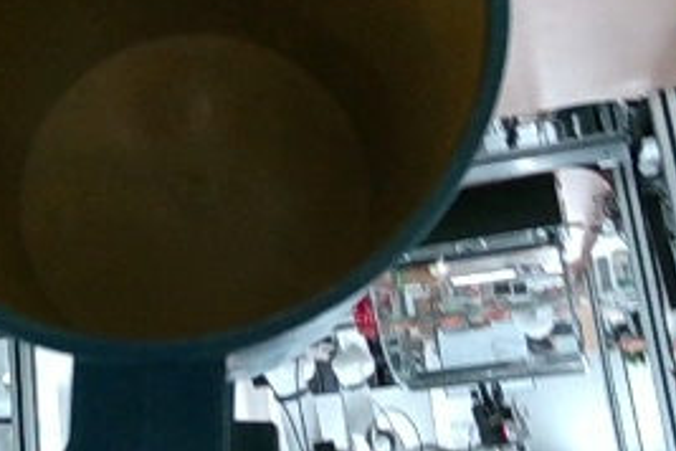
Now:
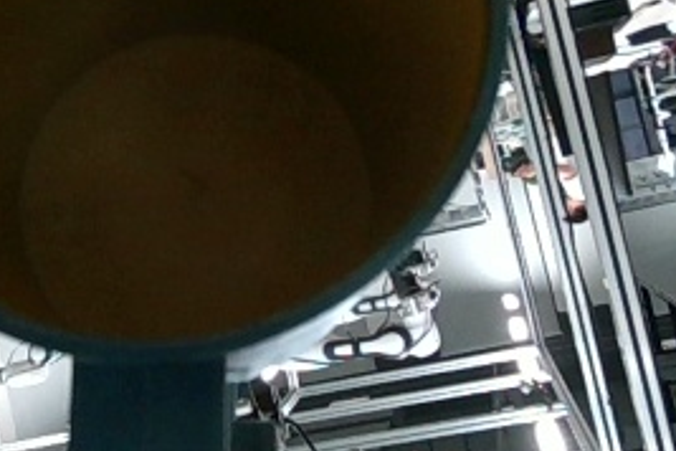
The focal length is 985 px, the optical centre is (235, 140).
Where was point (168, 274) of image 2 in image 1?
moved
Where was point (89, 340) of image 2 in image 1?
on the gripper
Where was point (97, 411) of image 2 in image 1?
on the gripper
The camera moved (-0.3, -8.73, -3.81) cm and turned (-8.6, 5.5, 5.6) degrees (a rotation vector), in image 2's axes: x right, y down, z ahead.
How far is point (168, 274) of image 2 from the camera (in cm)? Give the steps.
Match in image 1: it moved, so can't triangulate
Depth ≈ 19.0 cm
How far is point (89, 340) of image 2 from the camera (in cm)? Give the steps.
Match in image 1: it moves with the camera, so can't triangulate
Depth ≈ 11.2 cm
